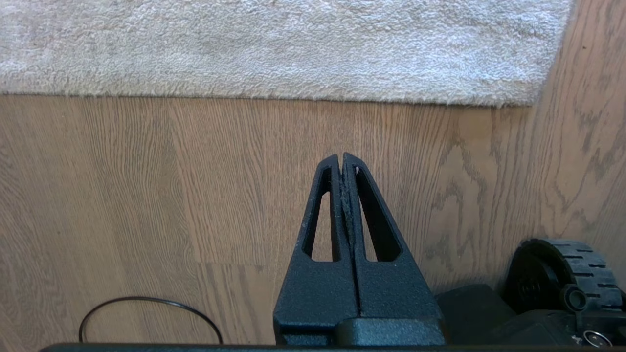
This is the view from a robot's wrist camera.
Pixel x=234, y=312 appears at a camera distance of 58.6 centimetres.
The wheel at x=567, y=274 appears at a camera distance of 40.0 centimetres.
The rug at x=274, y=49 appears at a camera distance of 38.7 centimetres.
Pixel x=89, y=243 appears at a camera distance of 53.8 centimetres.
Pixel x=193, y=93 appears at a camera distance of 41.6 centimetres.
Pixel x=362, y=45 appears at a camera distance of 38.1 centimetres.
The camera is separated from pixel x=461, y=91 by 38.4 centimetres.
